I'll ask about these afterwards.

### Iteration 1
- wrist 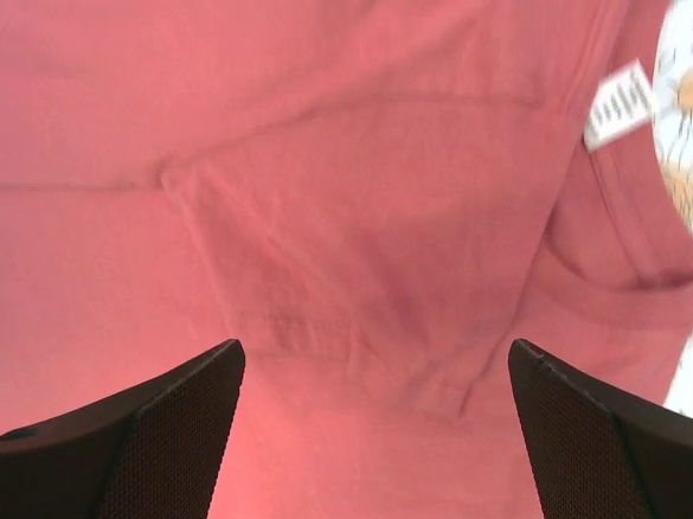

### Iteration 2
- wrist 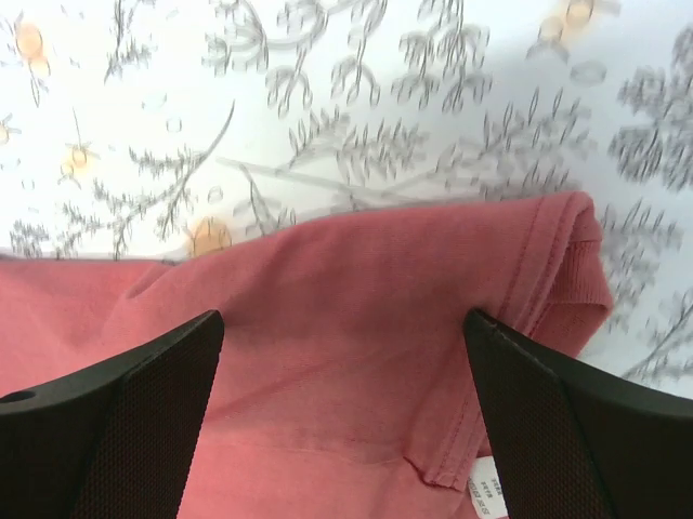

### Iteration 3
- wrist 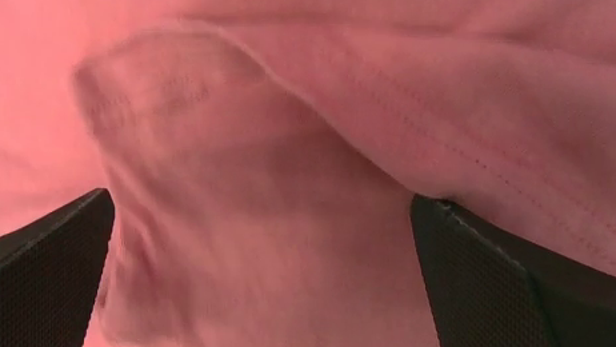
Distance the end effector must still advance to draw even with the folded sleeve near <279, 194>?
1.3 cm.
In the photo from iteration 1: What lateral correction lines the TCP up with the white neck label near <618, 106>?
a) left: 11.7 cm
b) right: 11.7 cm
b) right: 11.7 cm
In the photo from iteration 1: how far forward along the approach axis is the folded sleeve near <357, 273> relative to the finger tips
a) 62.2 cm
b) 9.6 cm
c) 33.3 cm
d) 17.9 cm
b) 9.6 cm
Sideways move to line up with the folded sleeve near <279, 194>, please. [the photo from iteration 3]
Right: 0.6 cm.
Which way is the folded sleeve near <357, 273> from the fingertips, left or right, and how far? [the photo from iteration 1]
Left: 1.2 cm.
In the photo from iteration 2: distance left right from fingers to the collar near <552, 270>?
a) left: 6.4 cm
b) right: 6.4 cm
b) right: 6.4 cm
